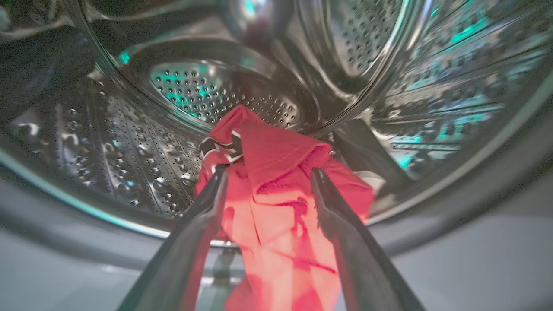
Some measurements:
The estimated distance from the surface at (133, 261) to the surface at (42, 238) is 2 inches.
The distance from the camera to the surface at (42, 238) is 4 inches.
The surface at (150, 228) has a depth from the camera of 7 inches.
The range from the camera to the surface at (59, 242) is 5 inches.
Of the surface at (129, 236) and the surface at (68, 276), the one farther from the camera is the surface at (129, 236).
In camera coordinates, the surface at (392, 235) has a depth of 6 inches.
